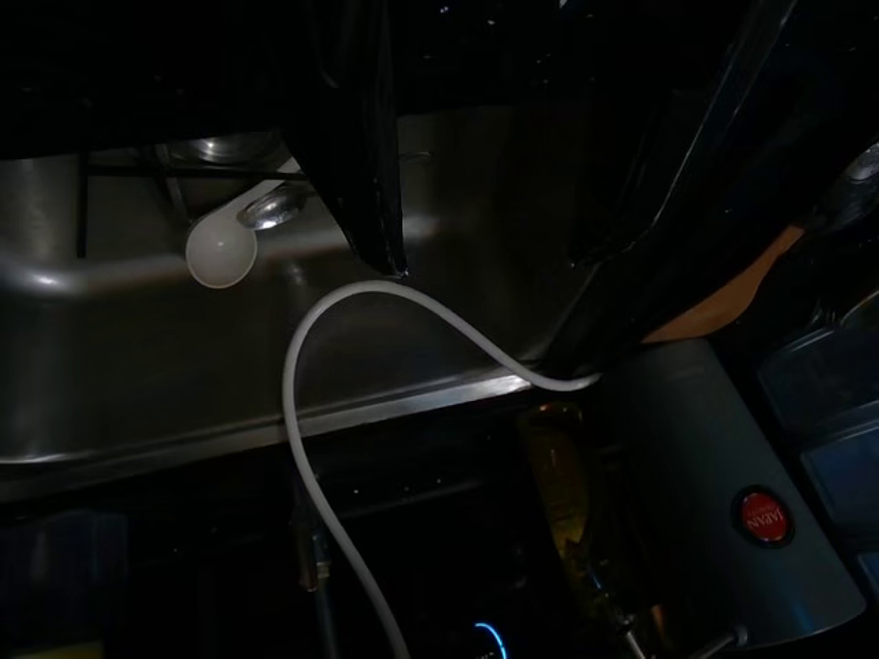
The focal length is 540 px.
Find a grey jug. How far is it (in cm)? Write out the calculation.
Pixel: (735, 510)
Edge pixels: (659, 539), (782, 464)
Size in pixels = √((782 - 659)² + (539 - 464)²) = 144 px
Real size ≈ 12.2 cm
Depth = focal length × real size / size in pixels = 540 × 12.2 / 144 = 45.8 cm
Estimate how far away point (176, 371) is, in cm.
51.1
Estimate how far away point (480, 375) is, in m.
0.535
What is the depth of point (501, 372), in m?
0.536
